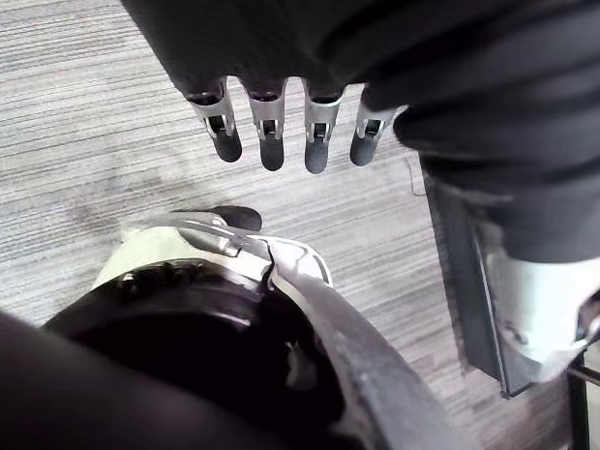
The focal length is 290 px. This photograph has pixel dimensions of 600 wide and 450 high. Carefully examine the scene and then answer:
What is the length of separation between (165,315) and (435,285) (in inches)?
28.94

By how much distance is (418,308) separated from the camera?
71.9 cm

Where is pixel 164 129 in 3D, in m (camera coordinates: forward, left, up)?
(0.572, 0.256, 0.180)

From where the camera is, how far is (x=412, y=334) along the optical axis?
2.353 feet

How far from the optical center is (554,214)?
0.200 ft

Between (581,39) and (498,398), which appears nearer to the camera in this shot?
(581,39)

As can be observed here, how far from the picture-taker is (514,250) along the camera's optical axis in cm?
7.2

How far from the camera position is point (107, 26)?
0.54 metres

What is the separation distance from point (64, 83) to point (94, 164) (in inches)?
5.56

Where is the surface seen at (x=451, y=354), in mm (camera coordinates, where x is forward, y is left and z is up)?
(745, -392, -336)

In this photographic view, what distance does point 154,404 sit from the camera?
0.07 metres

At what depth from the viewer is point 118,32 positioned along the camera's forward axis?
546mm

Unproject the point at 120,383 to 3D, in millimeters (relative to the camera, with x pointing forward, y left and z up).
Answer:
(66, 40, -36)

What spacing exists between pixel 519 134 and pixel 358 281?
652mm

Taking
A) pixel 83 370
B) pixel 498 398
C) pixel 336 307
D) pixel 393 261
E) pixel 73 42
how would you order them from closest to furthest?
1. pixel 83 370
2. pixel 336 307
3. pixel 73 42
4. pixel 393 261
5. pixel 498 398

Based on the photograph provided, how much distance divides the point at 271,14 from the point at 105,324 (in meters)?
0.12

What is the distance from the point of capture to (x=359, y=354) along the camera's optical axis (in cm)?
9.3

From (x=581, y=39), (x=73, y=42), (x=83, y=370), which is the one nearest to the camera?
(x=581, y=39)

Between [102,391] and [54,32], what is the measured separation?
69.4cm

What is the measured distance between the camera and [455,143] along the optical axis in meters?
0.06

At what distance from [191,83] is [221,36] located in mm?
29

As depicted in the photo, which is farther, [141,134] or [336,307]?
[141,134]

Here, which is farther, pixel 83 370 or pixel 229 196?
pixel 229 196
